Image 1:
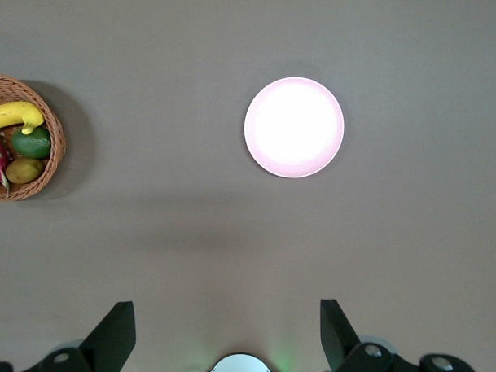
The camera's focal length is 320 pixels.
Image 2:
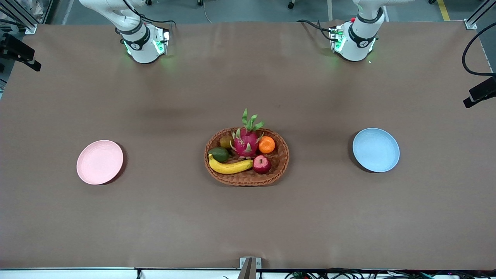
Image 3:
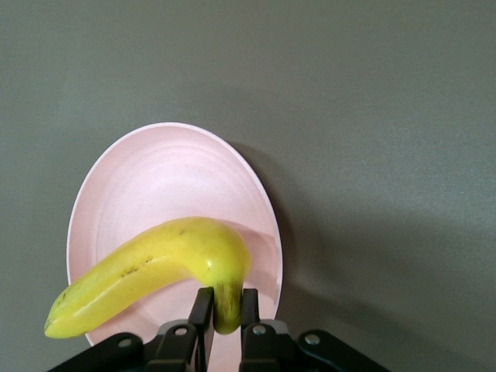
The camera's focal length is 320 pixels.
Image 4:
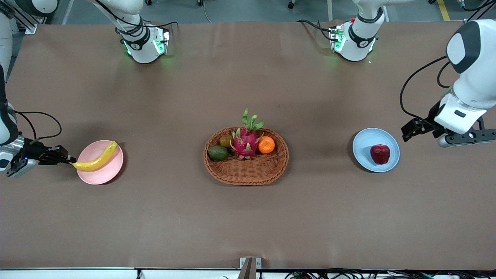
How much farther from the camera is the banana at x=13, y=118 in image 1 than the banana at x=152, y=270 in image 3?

16.8 inches

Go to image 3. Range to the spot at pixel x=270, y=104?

9.0 inches

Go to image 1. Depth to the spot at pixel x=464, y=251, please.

26.8 inches

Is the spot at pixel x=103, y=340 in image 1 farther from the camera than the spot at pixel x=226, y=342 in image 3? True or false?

False

